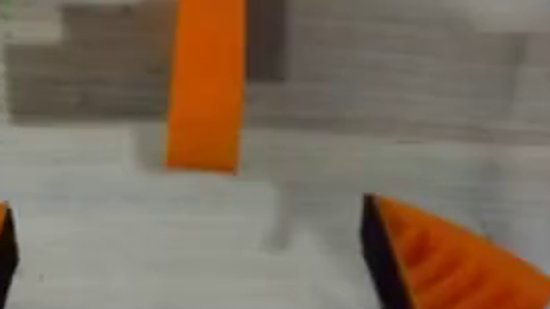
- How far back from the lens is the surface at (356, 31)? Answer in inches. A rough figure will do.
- About 11 in.
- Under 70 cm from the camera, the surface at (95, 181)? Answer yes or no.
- yes
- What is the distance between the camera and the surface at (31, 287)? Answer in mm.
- I'd estimate 319 mm.
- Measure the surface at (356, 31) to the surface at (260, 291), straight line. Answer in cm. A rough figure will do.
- Somewhere around 12 cm.
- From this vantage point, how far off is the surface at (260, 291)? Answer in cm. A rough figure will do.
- The surface at (260, 291) sits about 33 cm away.
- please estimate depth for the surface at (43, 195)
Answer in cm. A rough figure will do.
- 30 cm or so.
